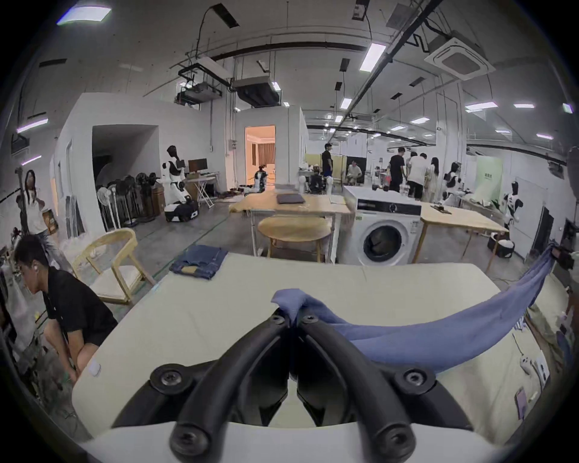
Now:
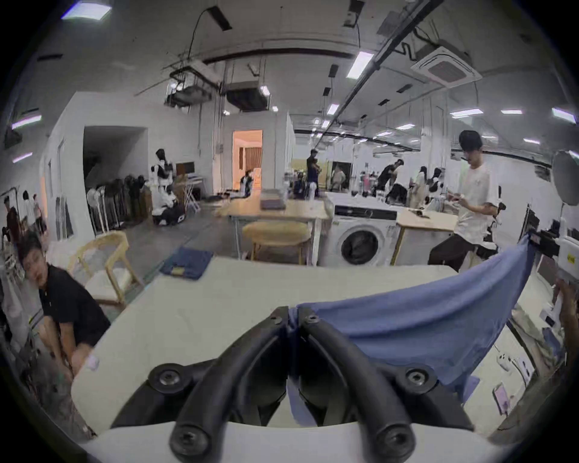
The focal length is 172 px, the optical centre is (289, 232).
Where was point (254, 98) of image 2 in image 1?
[265, 93]
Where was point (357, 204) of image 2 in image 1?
[380, 199]
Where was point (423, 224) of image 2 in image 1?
[446, 220]
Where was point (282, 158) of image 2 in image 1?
[295, 153]
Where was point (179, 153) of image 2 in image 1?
[191, 150]
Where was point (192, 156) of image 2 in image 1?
[205, 153]
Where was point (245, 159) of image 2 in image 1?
[259, 154]
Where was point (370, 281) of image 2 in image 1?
[398, 281]
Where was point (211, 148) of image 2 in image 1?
[224, 145]
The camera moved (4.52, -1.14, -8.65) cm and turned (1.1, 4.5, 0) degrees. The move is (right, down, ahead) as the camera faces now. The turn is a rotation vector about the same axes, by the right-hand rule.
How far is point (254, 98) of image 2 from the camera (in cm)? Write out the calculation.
Same point in image 1: (265, 93)
Lens distortion: too large to triangulate
Estimated depth ≈ 399.9 cm
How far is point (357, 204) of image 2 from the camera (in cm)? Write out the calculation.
Same point in image 1: (380, 199)
Lens distortion: too large to triangulate
Estimated depth ≈ 132.4 cm
